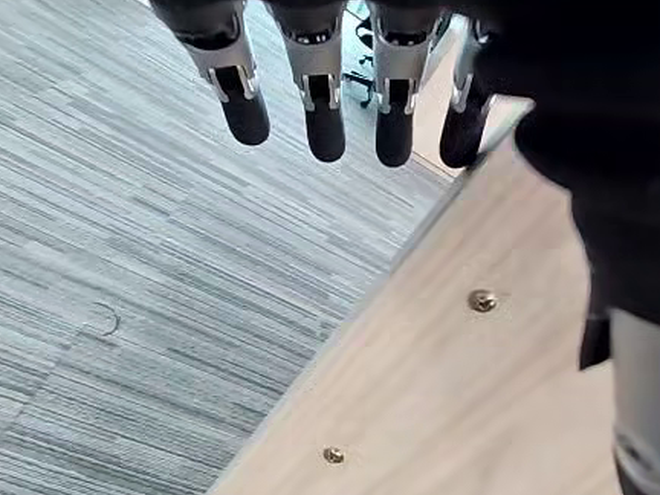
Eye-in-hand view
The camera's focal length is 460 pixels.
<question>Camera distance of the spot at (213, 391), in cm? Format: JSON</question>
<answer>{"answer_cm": 97.5}</answer>
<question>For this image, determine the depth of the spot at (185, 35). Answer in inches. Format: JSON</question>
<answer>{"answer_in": 5.2}</answer>
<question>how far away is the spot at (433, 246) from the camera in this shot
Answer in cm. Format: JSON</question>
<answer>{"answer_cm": 11.5}</answer>
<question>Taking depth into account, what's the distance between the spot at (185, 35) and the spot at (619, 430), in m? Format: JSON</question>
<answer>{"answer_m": 0.136}</answer>
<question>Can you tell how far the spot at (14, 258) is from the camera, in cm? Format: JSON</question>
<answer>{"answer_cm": 97.2}</answer>
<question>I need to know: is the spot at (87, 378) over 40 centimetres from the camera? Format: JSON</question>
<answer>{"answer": true}</answer>
